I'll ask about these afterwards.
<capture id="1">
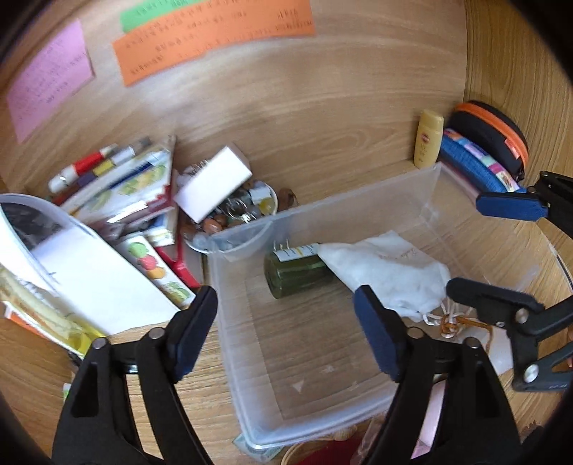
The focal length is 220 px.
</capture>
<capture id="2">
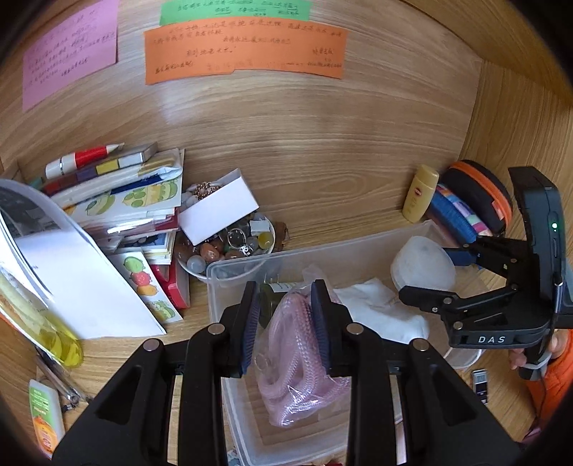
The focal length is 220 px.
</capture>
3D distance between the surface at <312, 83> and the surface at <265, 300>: 22.4 cm
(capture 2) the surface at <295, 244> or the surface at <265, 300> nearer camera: the surface at <265, 300>
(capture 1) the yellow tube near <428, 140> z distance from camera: 26.7 cm
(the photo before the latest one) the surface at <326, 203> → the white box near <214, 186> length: 9.9 cm
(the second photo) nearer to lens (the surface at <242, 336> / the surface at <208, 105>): the surface at <242, 336>
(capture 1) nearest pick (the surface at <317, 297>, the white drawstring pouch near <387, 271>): the white drawstring pouch near <387, 271>
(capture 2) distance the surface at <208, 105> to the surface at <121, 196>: 12.2 cm
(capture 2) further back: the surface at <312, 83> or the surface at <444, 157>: the surface at <444, 157>
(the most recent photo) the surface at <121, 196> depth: 13.1 cm
